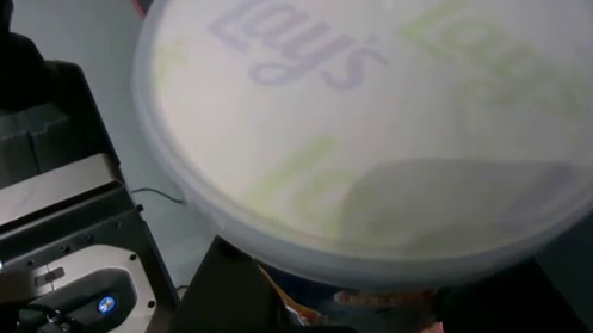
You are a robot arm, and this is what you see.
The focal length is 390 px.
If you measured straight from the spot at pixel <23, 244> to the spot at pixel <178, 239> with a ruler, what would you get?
Roughly 35.7 in
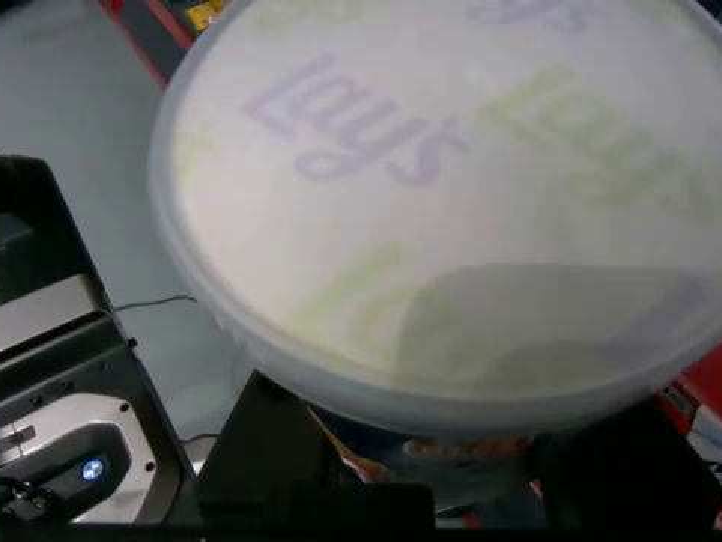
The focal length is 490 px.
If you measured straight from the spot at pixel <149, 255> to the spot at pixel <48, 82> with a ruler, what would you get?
Roughly 38.6 in
